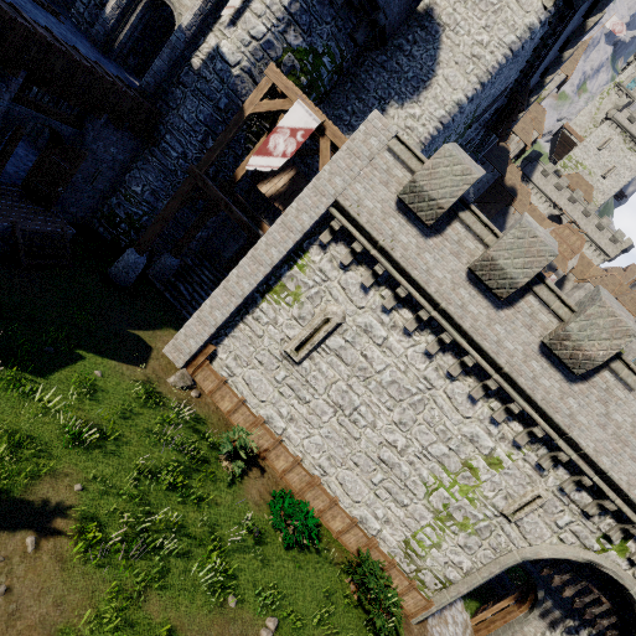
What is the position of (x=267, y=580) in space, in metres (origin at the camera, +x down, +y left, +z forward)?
(7.30, 1.42, 10.61)

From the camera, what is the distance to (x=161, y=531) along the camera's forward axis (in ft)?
30.6

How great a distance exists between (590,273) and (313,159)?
174 feet

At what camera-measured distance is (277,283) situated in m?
13.9

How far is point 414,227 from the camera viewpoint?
1229cm

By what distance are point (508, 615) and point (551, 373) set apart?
11509 mm

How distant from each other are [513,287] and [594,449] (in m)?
5.47

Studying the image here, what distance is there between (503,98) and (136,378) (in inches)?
996

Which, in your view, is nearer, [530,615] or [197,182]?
[197,182]

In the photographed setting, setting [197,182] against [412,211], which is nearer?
[412,211]

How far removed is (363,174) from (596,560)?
14.1 metres

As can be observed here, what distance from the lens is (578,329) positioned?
11.3m

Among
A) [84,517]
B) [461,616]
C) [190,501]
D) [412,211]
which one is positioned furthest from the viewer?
[461,616]

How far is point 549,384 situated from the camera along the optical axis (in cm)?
1205

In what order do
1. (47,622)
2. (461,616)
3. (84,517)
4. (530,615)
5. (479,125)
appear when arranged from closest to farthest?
(47,622) < (84,517) < (530,615) < (461,616) < (479,125)

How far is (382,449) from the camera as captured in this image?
13.8 m

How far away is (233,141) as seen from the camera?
55.7 feet

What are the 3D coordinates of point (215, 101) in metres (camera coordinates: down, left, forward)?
(-8.50, 4.09, 15.85)

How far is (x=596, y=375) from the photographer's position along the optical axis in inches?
463

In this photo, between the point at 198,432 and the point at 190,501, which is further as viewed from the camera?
the point at 198,432

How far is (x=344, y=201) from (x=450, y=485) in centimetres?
1007

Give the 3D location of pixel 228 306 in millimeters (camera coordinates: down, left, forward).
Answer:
(-362, 3154, 13789)

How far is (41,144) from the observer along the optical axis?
1696cm
